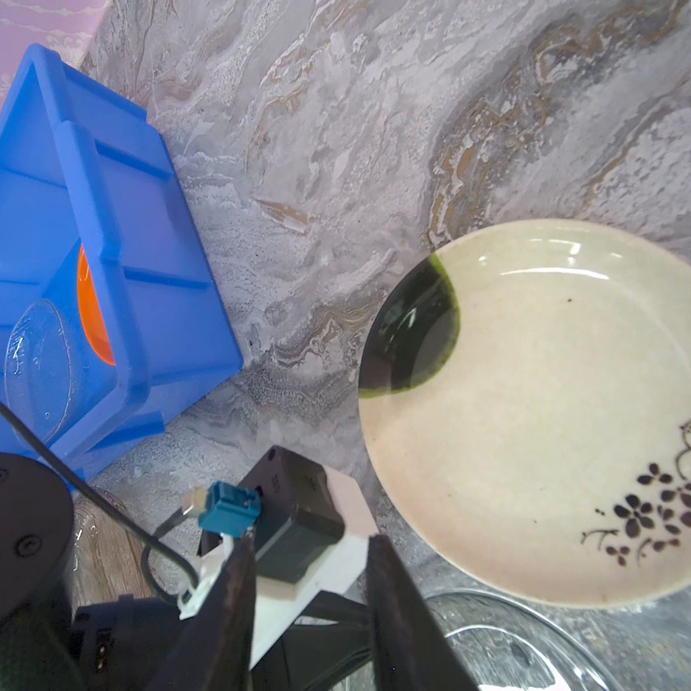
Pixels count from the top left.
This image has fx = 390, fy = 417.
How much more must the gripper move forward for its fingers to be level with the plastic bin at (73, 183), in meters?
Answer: 0.177 m
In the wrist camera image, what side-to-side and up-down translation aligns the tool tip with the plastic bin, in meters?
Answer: 0.133 m to the left; 0.061 m up
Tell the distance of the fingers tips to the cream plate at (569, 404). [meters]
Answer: 0.138 m
